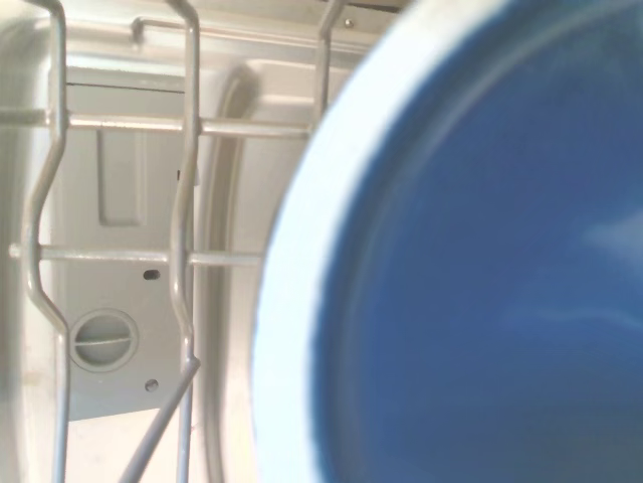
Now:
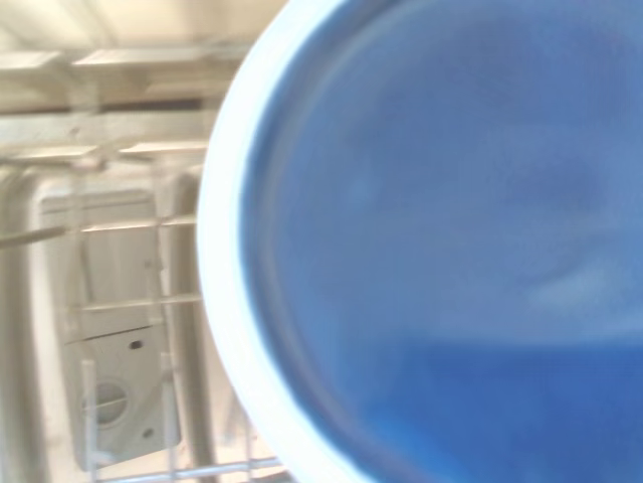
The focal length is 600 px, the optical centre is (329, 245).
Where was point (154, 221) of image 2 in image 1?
[193, 121]
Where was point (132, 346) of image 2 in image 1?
[147, 275]
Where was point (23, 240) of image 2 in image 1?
[20, 120]
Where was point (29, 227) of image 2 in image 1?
[33, 103]
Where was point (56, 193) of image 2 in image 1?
[73, 62]
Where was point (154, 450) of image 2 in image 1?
[155, 406]
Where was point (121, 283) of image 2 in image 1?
[142, 194]
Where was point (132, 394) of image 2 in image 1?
[137, 336]
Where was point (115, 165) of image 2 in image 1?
[154, 35]
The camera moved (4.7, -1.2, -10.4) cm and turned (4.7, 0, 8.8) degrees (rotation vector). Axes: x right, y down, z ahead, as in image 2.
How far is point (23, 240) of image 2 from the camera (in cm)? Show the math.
Same point in image 1: (20, 120)
Lens distortion: small
Without the rotation = (20, 120) rotated by (-4.7, 0, -8.8) degrees = (12, 218)
Parallax in y = 218 − 240 = -22 px
Pixels from centre = 218 − 245 = -27 px
Depth = (focal length × move down − pixels from centre × move ahead) / parallax = (600 × (-1.2) − (-27) × (-10.4)) / (-22) = (-720 − 280.8) / (-22) = -1000.8 / (-22) = 45.5 cm
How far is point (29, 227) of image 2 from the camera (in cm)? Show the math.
Same point in image 1: (33, 103)
Lens distortion: small
Without the rotation = (33, 103) rotated by (-4.7, 0, -8.8) degrees = (22, 200)
Parallax in y = 200 − 227 = -27 px
Pixels from centre = 200 − 245 = -45 px
Depth = (focal length × move down − pixels from centre × move ahead) / parallax = (600 × (-1.2) − (-45) × (-10.4)) / (-27) = (-720 − 468) / (-27) = -1188 / (-27) = 44.0 cm
